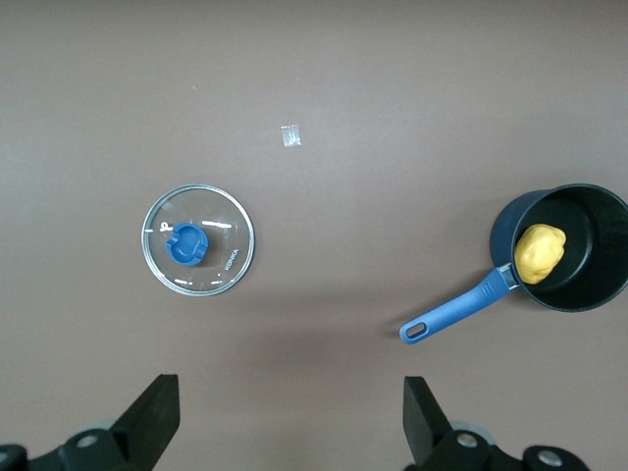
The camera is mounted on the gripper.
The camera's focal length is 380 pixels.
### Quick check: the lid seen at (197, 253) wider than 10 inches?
No.

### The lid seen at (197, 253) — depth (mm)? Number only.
526

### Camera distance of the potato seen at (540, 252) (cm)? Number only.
54

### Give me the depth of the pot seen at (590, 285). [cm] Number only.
55

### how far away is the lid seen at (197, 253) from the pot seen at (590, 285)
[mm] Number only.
567

